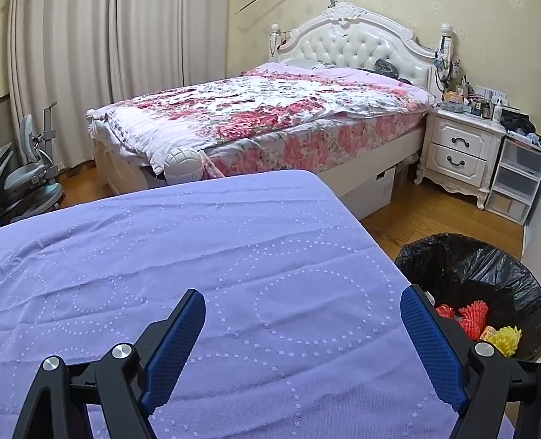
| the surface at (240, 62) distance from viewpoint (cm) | 309.8 |
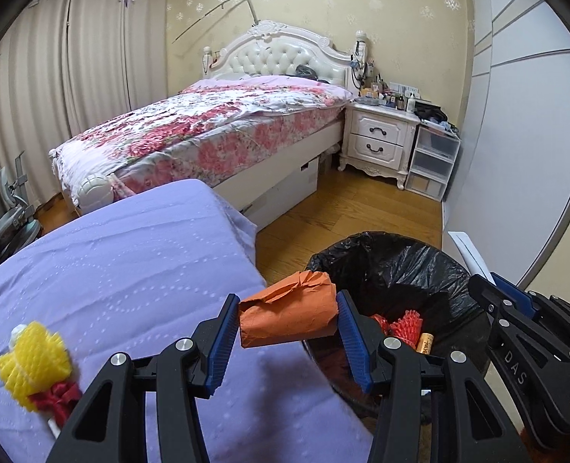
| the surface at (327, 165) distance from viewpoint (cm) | 170.2 |
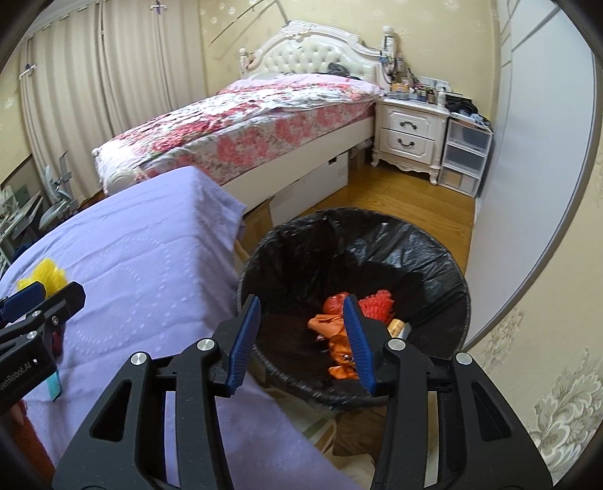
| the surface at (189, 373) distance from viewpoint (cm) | 5.8 |
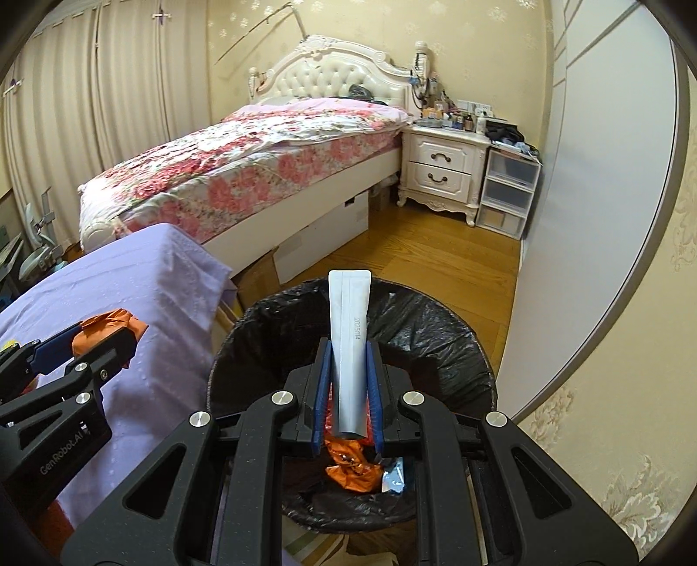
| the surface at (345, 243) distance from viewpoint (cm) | 141.2 |
